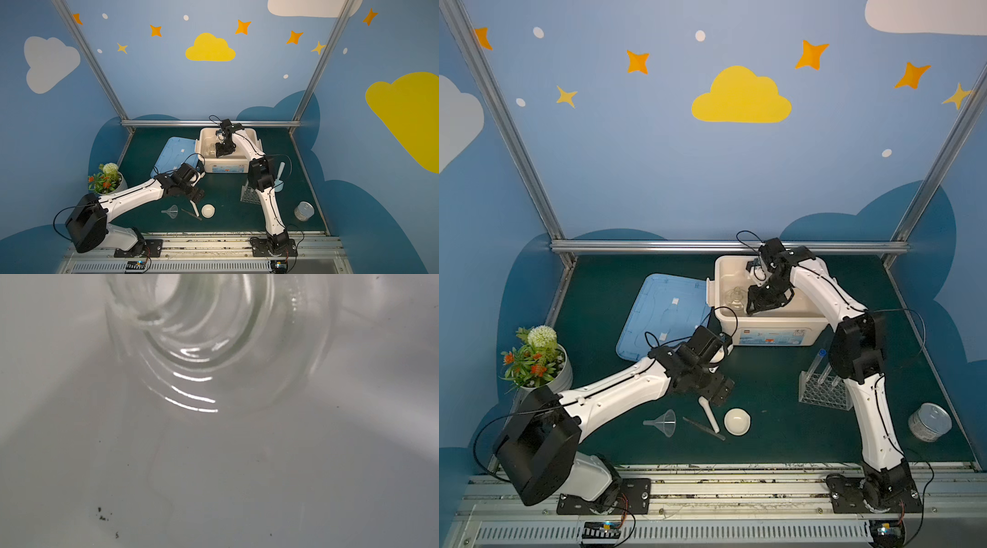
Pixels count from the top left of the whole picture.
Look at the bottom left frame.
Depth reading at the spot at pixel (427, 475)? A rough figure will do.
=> It's 146mm away.
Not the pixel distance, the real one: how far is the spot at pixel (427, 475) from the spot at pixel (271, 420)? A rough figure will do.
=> Looks like 68mm.
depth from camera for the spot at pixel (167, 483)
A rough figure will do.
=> About 179mm from the camera.
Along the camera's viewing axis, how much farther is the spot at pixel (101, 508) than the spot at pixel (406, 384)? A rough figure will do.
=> I'd say 53mm.
